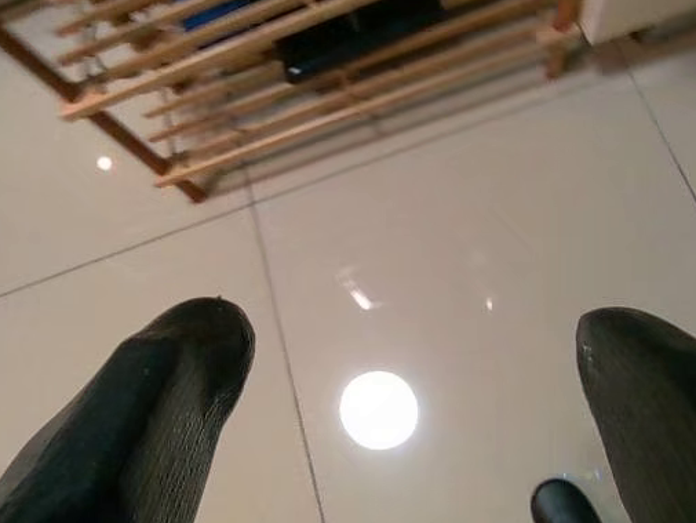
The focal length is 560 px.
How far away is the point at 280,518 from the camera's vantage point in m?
0.696

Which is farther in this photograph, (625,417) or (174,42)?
(174,42)

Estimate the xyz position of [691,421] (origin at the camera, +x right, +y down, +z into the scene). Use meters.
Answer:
(0.041, 0.019, 0.066)

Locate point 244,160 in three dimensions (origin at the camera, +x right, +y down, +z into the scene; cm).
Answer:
(-15.9, -15.4, 87.2)

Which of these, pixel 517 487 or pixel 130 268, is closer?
pixel 517 487

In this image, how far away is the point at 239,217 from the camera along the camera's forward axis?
84.6cm

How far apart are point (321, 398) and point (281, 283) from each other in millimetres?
173

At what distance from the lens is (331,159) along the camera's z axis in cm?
83.7

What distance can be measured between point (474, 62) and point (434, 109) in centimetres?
8.4

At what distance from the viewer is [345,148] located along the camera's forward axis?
83.7 cm

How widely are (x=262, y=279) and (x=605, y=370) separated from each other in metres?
0.736

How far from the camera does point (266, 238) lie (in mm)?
826

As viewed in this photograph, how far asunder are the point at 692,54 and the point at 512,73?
24.7 cm

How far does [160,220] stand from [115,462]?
863mm

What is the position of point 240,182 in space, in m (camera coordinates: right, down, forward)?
(-0.164, -0.119, 0.862)

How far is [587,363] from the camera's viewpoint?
9.6 centimetres

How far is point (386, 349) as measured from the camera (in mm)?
731

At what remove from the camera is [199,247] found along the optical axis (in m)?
0.846

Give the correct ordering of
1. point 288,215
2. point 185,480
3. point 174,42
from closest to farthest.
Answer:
1. point 185,480
2. point 174,42
3. point 288,215

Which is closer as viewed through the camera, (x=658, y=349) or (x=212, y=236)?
(x=658, y=349)

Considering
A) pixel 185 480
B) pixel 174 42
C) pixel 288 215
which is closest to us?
pixel 185 480

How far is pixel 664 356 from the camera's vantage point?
7.4 cm

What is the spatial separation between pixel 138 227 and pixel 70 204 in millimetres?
141
